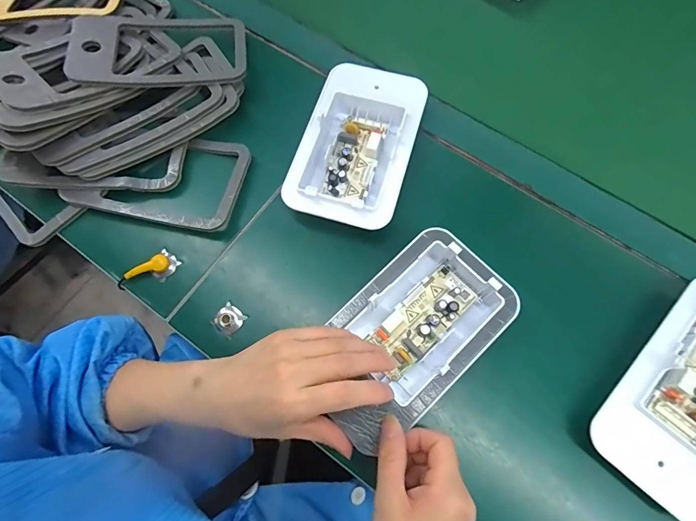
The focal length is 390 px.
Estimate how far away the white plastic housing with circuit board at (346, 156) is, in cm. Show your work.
Edge pixels: (376, 69), (331, 220)
True size ≈ 15.2 cm
Apparent size = √((376 - 331)² + (220 - 69)²) = 158 px
Depth = focal length × true size / apparent size = 390 × 15.2 / 158 = 37.5 cm
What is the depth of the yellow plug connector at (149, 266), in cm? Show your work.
Edge pixels: (124, 273), (170, 264)
True size ≈ 4.2 cm
Apparent size = √((170 - 124)² + (273 - 264)²) = 47 px
Depth = focal length × true size / apparent size = 390 × 4.2 / 47 = 34.9 cm
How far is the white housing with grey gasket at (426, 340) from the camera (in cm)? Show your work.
Edge pixels: (480, 259), (330, 417)
True size ≈ 17.7 cm
Apparent size = √((480 - 330)² + (417 - 259)²) = 218 px
Depth = focal length × true size / apparent size = 390 × 17.7 / 218 = 31.7 cm
